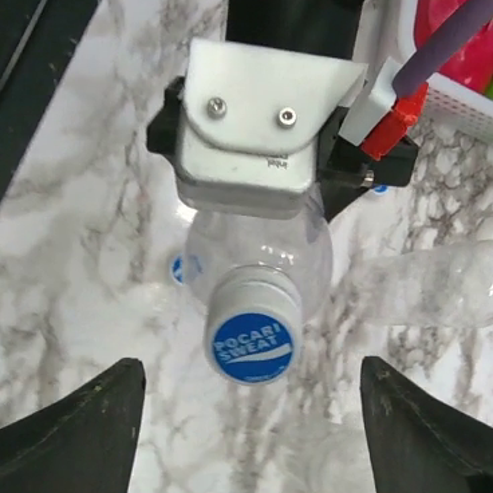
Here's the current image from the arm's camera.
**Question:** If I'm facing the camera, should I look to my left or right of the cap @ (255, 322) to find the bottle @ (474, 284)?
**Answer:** Left

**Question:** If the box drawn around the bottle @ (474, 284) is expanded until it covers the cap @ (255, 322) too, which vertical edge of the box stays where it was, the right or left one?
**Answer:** Right

